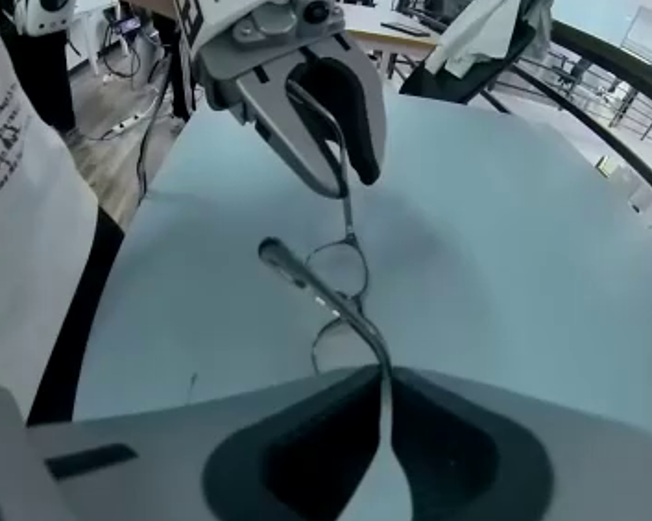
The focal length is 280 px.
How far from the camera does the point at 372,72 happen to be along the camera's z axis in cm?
18.3

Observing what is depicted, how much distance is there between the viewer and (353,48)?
174 mm

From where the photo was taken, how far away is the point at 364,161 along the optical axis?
191 millimetres

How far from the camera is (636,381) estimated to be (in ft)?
0.561

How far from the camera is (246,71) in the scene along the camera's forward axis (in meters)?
0.157

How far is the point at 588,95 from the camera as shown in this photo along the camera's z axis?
230.1cm

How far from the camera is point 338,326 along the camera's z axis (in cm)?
22.1

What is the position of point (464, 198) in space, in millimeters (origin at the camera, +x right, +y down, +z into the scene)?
(172, -78, 314)

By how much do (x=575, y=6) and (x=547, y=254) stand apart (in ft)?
17.890

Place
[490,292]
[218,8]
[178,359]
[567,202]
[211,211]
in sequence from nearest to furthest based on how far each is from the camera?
[218,8]
[178,359]
[490,292]
[211,211]
[567,202]

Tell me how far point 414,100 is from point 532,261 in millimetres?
399

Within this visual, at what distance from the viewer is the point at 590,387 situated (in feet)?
0.582

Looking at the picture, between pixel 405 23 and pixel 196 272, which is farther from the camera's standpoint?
pixel 405 23

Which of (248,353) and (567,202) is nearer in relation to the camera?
(248,353)

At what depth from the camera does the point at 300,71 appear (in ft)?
0.567

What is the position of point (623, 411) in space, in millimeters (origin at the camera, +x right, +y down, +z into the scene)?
(272, 159, 158)

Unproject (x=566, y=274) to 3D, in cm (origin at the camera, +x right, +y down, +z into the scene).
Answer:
(27.8, 2.3, 25.1)

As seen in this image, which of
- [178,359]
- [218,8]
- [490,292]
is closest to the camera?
[218,8]

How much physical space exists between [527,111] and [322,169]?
389.9 cm

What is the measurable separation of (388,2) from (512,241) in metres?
5.379

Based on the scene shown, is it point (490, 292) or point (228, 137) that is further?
point (228, 137)

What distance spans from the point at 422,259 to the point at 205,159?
281 millimetres

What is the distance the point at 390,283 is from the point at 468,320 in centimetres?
7.8
